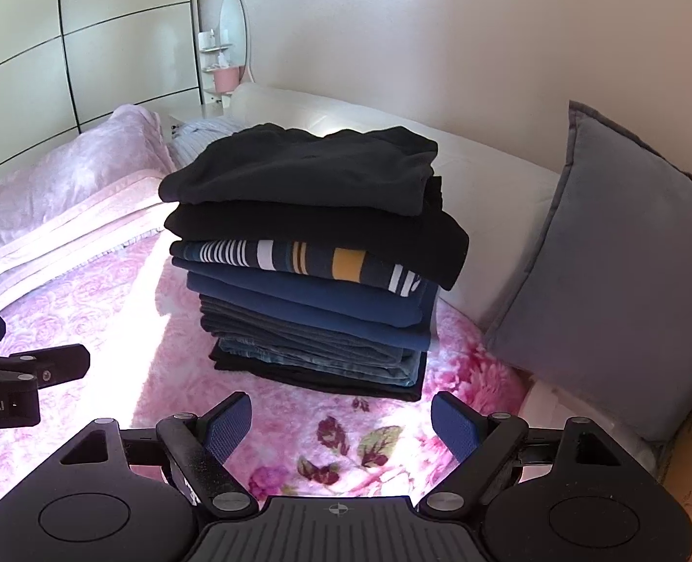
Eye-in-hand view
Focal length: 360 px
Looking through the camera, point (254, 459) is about 45.2 cm away.
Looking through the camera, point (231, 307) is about 49.2 cm away.
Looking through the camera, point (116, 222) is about 85.6 cm away.
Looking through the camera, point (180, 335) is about 65.6 cm away.
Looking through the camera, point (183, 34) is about 180.0 cm away.
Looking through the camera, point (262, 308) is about 46.7 cm away.
